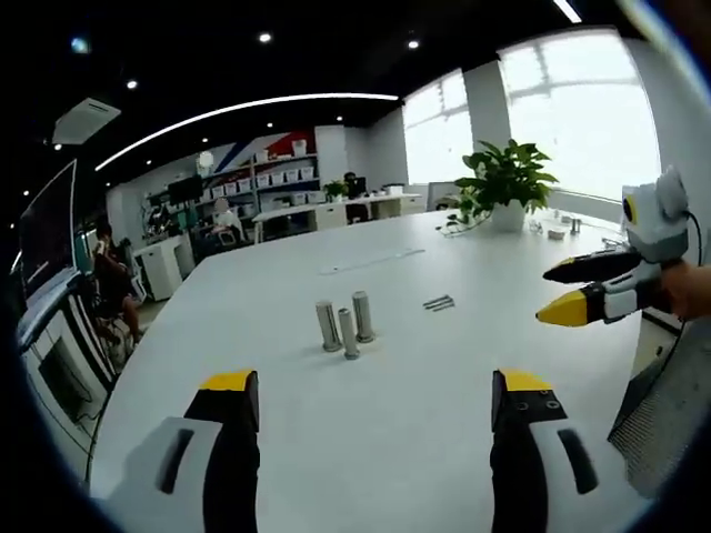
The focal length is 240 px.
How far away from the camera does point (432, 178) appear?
384.4 cm

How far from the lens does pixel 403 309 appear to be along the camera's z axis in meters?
0.37

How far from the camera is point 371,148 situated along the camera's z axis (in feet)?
18.66

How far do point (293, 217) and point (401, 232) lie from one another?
12.360 feet

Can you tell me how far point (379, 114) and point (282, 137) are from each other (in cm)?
244.1

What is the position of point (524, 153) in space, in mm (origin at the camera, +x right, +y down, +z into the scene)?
(561, -420, 634)

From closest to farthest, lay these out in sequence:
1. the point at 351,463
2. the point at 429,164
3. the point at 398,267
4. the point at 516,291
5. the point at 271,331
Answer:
the point at 351,463, the point at 271,331, the point at 516,291, the point at 398,267, the point at 429,164

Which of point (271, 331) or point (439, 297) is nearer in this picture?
point (271, 331)

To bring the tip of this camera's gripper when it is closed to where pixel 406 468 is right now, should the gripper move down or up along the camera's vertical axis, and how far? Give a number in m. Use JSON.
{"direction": "down", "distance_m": 0.095}

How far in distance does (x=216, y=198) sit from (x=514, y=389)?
5.81 m

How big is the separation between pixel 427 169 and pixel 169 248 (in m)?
4.53

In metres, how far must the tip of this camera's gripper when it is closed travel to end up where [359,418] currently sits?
0.11

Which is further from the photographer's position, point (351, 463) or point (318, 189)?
point (318, 189)

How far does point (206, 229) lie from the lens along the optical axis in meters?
3.89

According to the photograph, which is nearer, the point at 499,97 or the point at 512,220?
the point at 512,220

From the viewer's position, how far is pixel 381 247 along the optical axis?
73.4 centimetres

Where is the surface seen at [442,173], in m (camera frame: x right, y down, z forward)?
(1.230, -1.617, 3.575)

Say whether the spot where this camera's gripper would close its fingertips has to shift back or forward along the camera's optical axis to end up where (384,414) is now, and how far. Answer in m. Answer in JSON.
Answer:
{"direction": "forward", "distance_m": 0.072}

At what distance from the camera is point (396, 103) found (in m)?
4.16

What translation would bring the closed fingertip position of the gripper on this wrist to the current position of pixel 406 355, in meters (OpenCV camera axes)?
(0.040, 0.043, 0.149)

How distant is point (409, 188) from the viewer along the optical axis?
4399mm

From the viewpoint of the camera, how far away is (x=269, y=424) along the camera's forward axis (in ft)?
0.58

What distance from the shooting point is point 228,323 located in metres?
0.36

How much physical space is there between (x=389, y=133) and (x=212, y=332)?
5554mm

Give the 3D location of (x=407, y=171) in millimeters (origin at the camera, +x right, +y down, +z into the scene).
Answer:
(781, -2036, 4511)

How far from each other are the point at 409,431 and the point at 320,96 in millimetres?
4601

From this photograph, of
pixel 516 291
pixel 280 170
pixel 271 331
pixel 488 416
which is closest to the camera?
pixel 488 416
